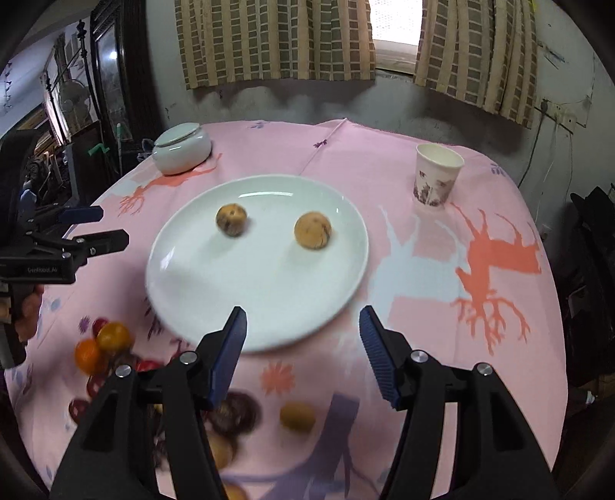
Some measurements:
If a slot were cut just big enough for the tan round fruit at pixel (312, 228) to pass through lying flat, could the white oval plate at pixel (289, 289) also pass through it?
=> no
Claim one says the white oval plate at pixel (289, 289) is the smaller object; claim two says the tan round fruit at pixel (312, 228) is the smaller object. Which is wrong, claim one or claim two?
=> claim one
